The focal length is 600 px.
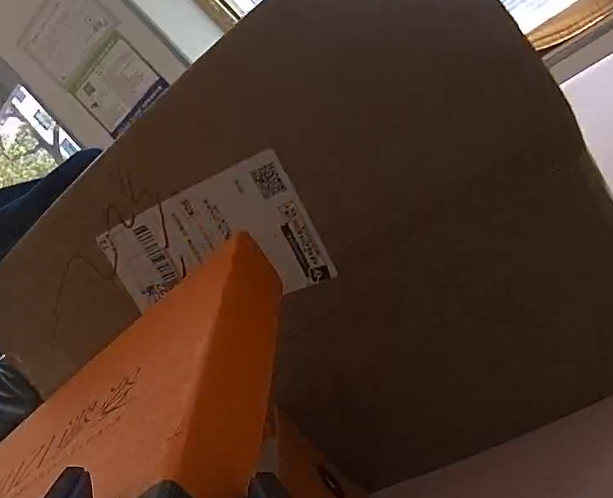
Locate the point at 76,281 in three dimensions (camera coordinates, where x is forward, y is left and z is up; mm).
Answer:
(385, 150, -20)

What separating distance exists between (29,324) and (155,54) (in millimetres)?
1433

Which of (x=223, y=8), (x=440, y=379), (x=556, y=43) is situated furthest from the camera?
(x=223, y=8)

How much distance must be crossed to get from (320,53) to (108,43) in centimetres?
160.9

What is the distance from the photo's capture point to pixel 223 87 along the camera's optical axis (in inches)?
12.16

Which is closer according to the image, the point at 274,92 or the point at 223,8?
the point at 274,92

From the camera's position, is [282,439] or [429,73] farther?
[282,439]

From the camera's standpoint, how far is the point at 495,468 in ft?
1.17

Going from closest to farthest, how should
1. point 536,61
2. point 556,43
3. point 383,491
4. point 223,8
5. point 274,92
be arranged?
point 536,61 < point 274,92 < point 383,491 < point 556,43 < point 223,8

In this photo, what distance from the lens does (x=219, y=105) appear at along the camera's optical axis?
0.31m

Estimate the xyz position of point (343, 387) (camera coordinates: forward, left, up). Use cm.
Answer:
(37.1, -2.4, -8.4)

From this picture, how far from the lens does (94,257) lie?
1.228 ft

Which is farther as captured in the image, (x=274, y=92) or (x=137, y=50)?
(x=137, y=50)

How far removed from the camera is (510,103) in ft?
0.91

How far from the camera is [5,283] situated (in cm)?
40.5

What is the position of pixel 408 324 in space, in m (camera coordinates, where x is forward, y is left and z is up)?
(0.342, -0.058, -0.040)

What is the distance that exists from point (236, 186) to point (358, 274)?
81 millimetres

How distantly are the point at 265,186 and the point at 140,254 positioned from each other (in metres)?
0.09

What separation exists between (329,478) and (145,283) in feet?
0.56

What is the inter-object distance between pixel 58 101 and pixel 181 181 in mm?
1733

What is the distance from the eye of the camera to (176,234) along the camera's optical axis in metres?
0.35

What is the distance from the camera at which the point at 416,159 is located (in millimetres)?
300

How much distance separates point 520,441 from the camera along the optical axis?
363 mm
